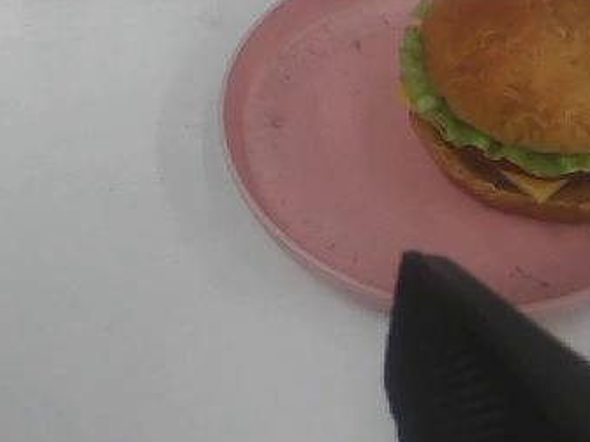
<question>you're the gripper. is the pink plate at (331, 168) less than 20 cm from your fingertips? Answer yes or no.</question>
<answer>No.</answer>
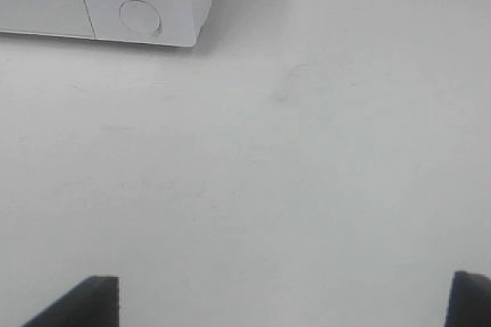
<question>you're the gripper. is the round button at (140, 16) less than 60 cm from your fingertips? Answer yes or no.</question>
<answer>Yes.</answer>
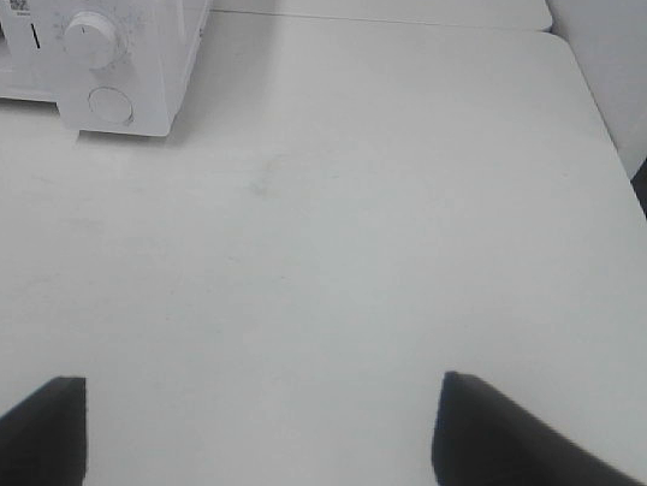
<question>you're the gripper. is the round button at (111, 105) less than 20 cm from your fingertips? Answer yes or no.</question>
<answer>No.</answer>
